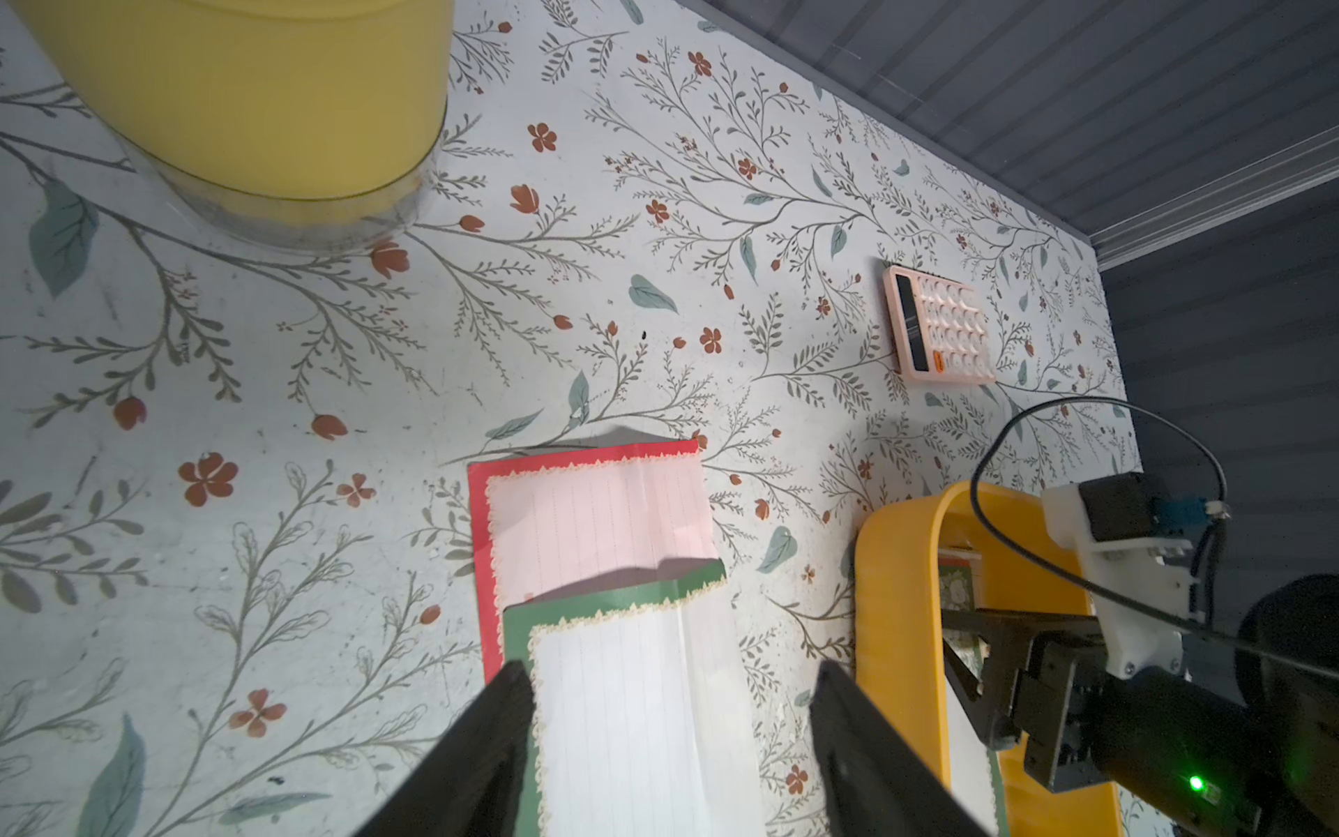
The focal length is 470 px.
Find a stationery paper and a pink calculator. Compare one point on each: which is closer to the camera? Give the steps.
Stationery paper: at (579, 515), depth ≈ 22.5 cm
Pink calculator: at (936, 312), depth ≈ 37.9 cm
Depths: 22.5 < 37.9
Answer: stationery paper
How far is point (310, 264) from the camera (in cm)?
19.5
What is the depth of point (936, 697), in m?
0.217
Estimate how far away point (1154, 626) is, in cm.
22.3
